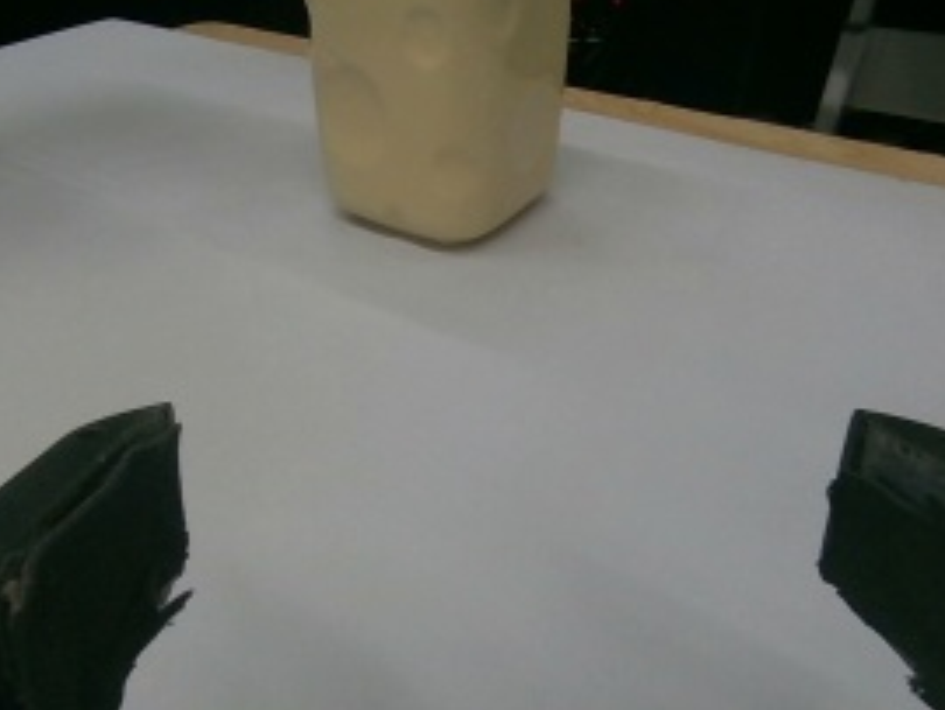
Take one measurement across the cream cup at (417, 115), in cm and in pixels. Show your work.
True size ~ 9.7 cm
Edges: (316, 115), (558, 115)
Apparent size = 558 - 316 = 242 px
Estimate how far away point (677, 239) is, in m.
0.315
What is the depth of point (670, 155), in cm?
38.2
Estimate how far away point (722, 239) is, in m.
0.313
